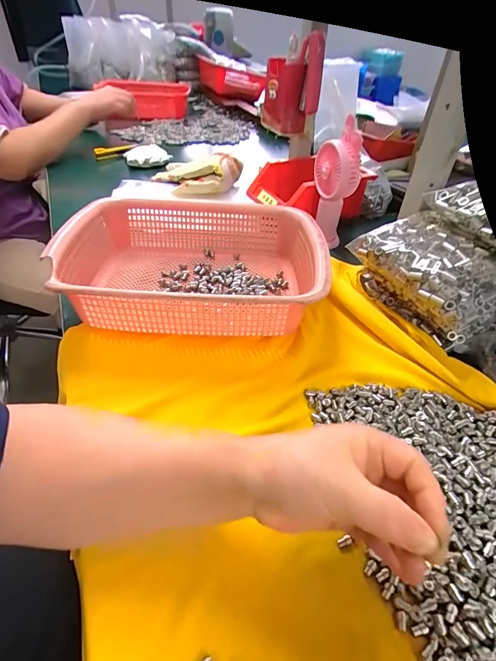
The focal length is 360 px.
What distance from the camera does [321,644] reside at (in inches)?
8.58

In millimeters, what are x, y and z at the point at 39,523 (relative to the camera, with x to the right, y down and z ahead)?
(-132, 122, 229)

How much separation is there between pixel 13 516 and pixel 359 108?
975 millimetres

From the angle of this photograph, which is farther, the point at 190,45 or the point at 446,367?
the point at 190,45

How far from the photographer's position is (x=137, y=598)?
224 millimetres

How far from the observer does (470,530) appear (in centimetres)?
25.3

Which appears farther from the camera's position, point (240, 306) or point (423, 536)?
point (240, 306)

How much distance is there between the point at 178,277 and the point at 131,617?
36.0cm

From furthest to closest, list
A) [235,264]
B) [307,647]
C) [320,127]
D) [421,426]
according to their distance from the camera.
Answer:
[320,127] > [235,264] > [421,426] > [307,647]

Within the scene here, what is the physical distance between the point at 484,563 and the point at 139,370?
1.000 feet

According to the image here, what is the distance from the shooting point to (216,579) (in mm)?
232

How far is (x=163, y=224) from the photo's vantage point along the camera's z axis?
507mm

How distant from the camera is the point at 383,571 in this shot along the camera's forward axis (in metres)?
0.246

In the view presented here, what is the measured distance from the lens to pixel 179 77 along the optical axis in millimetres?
1476

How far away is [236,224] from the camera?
0.508 m

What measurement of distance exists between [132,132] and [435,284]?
3.054 ft

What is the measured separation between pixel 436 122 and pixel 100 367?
442 mm

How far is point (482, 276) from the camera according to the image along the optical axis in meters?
0.347

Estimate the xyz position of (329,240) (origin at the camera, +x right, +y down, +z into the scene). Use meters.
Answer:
(0.129, -0.143, 0.574)

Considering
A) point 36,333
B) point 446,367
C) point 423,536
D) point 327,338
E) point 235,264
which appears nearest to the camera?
point 423,536

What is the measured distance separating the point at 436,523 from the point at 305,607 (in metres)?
0.107

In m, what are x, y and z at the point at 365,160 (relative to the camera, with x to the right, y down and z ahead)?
(0.216, -0.311, 0.665)

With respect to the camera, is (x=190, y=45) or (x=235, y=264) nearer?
(x=235, y=264)
